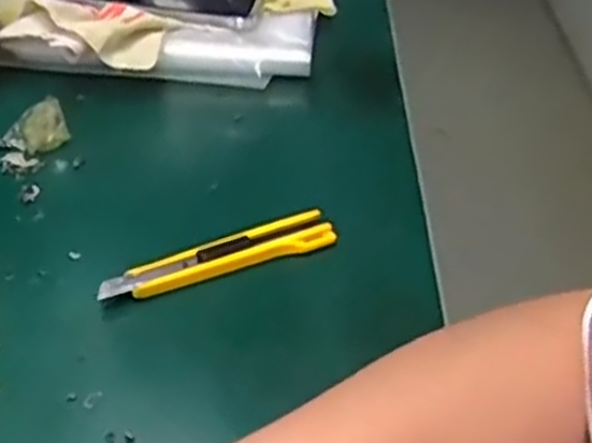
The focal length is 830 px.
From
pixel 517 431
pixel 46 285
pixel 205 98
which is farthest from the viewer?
pixel 205 98

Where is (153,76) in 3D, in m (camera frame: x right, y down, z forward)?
(-0.095, -0.096, 0.550)

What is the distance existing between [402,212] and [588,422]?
195mm

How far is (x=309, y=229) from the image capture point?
1.467 feet

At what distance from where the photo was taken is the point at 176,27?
1.871 ft

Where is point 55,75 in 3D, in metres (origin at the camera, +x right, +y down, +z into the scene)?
(-0.161, -0.098, 0.547)

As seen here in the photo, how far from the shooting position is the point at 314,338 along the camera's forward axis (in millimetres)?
428

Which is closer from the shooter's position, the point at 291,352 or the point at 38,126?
the point at 291,352

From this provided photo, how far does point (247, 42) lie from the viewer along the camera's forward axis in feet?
1.881

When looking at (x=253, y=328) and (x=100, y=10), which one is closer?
(x=253, y=328)

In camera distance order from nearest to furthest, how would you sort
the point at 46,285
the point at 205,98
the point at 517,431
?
the point at 517,431 → the point at 46,285 → the point at 205,98

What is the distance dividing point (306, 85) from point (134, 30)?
122mm

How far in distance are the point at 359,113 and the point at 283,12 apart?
97 millimetres

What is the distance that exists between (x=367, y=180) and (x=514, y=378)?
9.14 inches

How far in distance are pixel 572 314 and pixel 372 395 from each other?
0.086 meters

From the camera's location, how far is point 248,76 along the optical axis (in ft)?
1.797

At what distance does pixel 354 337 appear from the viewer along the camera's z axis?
0.432 meters

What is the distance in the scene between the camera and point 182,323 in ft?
1.356

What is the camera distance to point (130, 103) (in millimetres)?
552

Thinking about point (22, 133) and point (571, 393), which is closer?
point (571, 393)

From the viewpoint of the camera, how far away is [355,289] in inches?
17.49

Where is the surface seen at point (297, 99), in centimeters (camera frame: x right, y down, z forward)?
(0.0, -8.3, 57.1)

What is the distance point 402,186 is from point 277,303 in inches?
4.81
